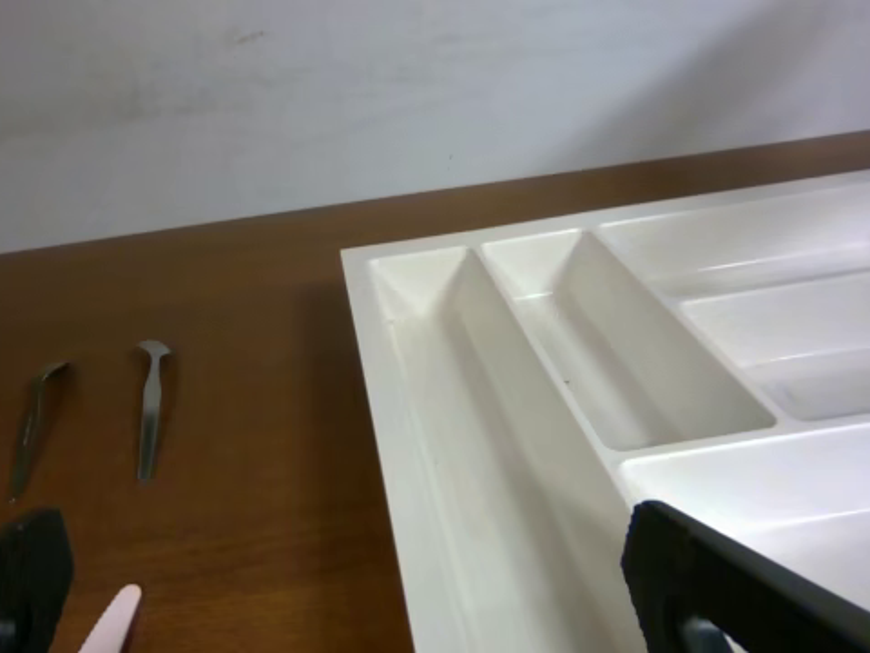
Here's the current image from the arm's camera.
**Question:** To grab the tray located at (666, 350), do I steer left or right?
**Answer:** right

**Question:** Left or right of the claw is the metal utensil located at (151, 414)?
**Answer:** left

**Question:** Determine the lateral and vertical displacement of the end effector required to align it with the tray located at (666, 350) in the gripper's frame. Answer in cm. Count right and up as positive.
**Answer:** 18.0, -8.7

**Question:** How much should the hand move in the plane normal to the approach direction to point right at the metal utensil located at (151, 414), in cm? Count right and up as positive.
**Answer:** -12.6, -13.8

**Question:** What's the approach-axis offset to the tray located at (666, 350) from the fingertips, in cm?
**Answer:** 22.5

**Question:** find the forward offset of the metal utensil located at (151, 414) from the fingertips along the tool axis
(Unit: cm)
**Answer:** 23.6

